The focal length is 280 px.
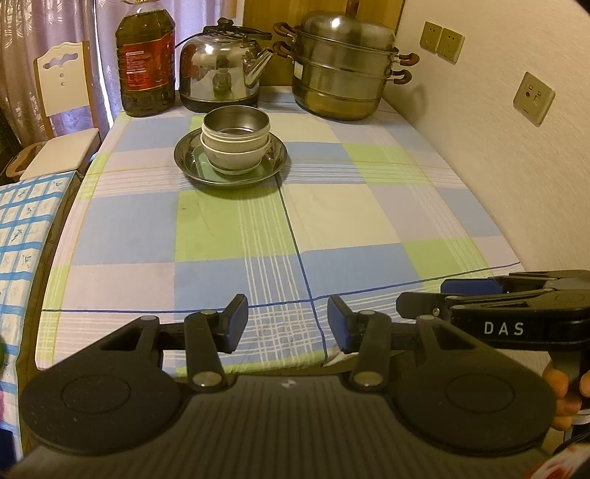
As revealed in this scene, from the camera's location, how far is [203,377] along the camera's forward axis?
61 millimetres

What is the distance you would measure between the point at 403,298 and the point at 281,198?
32.2 centimetres

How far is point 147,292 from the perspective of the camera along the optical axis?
322 mm

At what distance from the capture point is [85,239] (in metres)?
0.353

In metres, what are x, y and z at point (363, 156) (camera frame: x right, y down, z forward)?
(0.166, -0.174, 0.583)

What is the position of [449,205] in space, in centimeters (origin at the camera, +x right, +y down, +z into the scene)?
(34.3, -6.0, 51.4)

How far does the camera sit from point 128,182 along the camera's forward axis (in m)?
0.445

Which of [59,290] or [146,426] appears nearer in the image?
[146,426]

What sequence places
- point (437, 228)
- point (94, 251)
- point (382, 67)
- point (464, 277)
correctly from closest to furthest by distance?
1. point (94, 251)
2. point (464, 277)
3. point (437, 228)
4. point (382, 67)

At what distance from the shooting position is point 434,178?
57.3cm

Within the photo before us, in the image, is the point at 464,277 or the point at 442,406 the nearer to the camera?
the point at 442,406

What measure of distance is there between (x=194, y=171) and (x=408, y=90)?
0.708 m

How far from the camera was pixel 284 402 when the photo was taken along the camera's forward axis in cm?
5.3

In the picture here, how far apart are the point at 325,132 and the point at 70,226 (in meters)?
0.585

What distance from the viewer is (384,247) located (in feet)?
1.378

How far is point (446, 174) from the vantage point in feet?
1.950

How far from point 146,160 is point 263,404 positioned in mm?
554

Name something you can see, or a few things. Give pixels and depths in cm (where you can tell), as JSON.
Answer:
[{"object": "steel kettle", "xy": [221, 70], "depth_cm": 57.1}, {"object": "round steel plate", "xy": [188, 162], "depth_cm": 46.9}, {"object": "oil bottle", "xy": [146, 62], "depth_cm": 49.5}, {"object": "green square dish", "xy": [207, 171], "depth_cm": 48.8}, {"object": "blue-patterned cloth", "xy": [26, 220]}, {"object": "steel bowl", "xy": [236, 123], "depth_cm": 47.4}]
